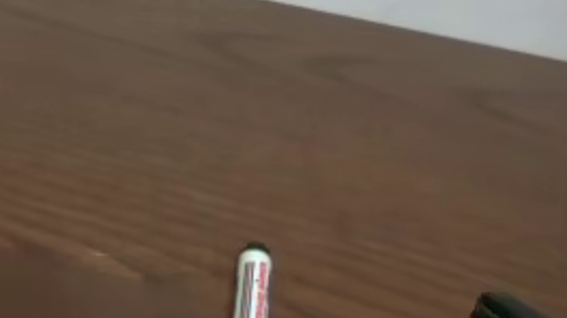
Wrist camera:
* **closer to viewer the surface at [237, 71] vs the surface at [190, 162]:** The surface at [190, 162]
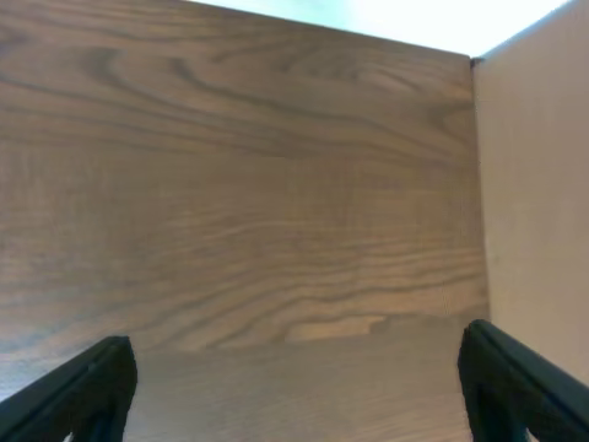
* **closer to viewer the surface at [284, 400] vs the surface at [64, 193]:** The surface at [64, 193]
